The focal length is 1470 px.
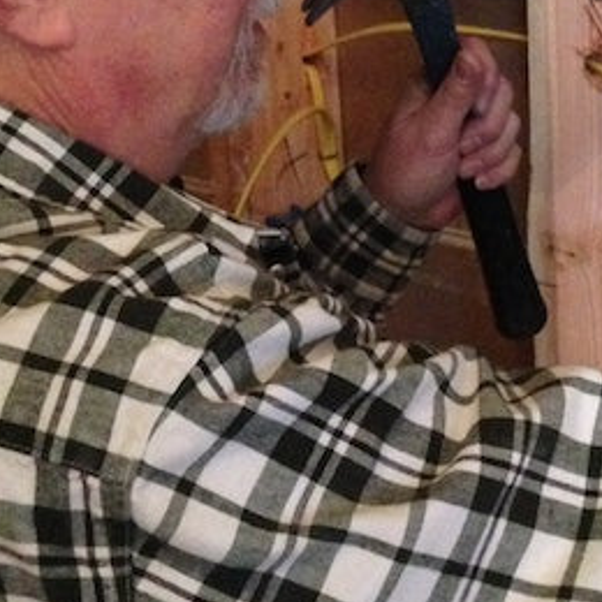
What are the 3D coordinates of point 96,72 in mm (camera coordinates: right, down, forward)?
(-121, -135, 880)

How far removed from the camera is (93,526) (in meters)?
0.70

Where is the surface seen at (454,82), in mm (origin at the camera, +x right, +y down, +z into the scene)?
(123, -175, 1165)

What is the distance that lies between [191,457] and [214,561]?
0.05 metres

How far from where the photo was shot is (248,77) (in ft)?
3.24

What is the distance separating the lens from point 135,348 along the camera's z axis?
71 centimetres

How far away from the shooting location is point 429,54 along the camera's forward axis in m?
1.15

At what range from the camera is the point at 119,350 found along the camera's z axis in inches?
28.2

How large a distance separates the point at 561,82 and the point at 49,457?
609 mm

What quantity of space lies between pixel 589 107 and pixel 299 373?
0.54 metres

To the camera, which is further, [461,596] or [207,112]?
[207,112]

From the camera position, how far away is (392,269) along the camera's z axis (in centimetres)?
127

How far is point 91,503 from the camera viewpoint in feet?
2.31

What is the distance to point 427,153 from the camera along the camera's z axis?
3.97 feet

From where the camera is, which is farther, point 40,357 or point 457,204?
point 457,204

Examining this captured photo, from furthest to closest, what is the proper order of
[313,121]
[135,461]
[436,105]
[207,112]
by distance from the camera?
[313,121], [436,105], [207,112], [135,461]

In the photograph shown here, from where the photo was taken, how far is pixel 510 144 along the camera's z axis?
3.89 feet

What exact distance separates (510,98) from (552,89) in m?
0.05

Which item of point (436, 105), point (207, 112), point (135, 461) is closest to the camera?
point (135, 461)

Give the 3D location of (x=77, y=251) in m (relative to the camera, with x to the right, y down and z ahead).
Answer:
(-0.11, -0.03, 0.76)

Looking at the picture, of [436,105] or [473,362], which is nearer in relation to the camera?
[473,362]

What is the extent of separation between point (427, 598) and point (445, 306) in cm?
77

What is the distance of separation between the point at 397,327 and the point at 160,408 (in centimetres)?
86
